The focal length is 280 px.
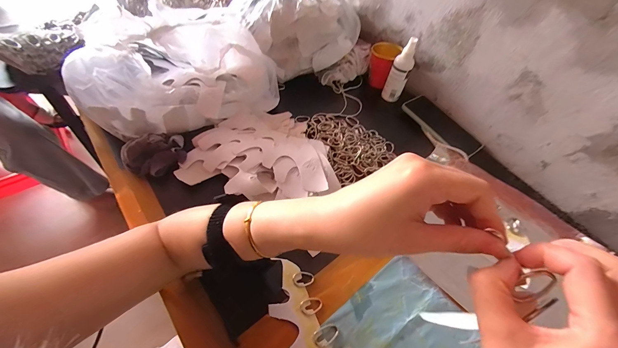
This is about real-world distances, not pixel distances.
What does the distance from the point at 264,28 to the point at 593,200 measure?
25.12 inches

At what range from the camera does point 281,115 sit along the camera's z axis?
539mm

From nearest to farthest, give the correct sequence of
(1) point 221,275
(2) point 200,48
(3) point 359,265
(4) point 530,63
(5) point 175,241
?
1. (5) point 175,241
2. (1) point 221,275
3. (3) point 359,265
4. (4) point 530,63
5. (2) point 200,48

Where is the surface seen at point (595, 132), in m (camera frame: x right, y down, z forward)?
(0.426, -0.062, 0.423)

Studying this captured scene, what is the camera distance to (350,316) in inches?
14.23

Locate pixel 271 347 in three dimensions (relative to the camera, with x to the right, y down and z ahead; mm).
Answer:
(-44, 203, 334)

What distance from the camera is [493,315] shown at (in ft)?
0.55

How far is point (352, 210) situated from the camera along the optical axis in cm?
19.8

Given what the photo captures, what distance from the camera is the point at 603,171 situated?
1.428ft

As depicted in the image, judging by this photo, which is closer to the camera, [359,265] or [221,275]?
[221,275]

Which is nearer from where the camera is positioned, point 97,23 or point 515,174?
point 97,23

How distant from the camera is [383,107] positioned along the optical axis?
2.103 feet

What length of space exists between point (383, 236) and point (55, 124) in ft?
4.78

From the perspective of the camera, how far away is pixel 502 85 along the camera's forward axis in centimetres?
49.5

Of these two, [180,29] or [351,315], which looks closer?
[351,315]

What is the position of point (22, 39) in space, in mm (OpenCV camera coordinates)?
(-514, -241, 509)

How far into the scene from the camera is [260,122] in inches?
20.33

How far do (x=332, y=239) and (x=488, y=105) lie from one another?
485mm

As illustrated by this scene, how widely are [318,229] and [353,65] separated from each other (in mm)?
500

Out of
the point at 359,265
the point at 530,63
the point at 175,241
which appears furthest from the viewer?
the point at 530,63

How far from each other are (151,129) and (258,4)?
0.32 m

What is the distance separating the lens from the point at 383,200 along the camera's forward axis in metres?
0.19

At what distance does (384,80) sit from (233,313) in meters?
0.52
